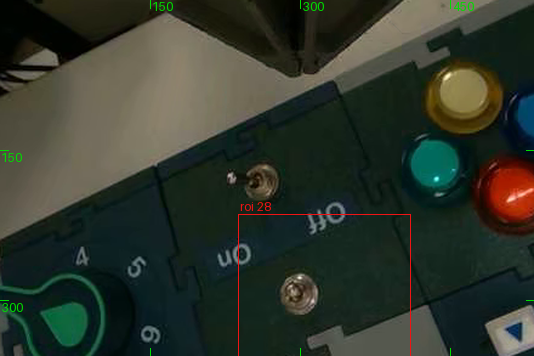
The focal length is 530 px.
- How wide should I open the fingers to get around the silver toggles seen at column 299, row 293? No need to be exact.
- Edge to edge, the silver toggles seen at column 299, row 293 spans 17 mm.
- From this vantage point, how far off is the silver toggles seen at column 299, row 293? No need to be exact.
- The estimated depth of the silver toggles seen at column 299, row 293 from the camera is 229 mm.
